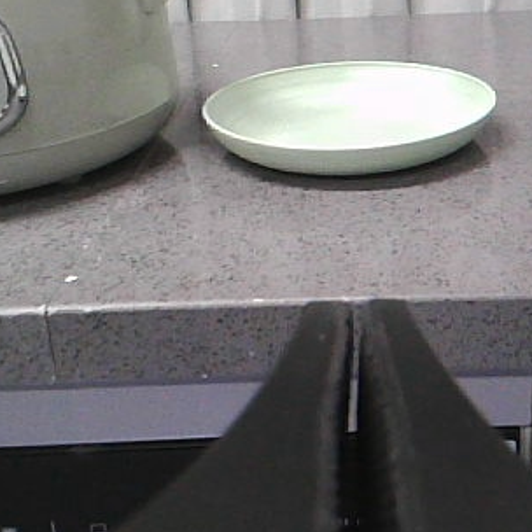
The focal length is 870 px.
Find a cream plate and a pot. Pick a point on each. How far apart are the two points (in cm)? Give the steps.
Cream plate: pixel (342, 118), depth ≈ 61.0 cm
Pot: pixel (6, 79), depth ≈ 46.1 cm
Offset across the image ≈ 17.5 cm
Depth offset = 61.0 − 46.1 = 14.9 cm
Distance = √(offset across the image² + depth offset²) = √(17.5² + 14.9²) = 23.0 cm
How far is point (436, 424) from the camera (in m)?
0.085
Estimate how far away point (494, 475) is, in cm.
7.6
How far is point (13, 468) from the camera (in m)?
0.439
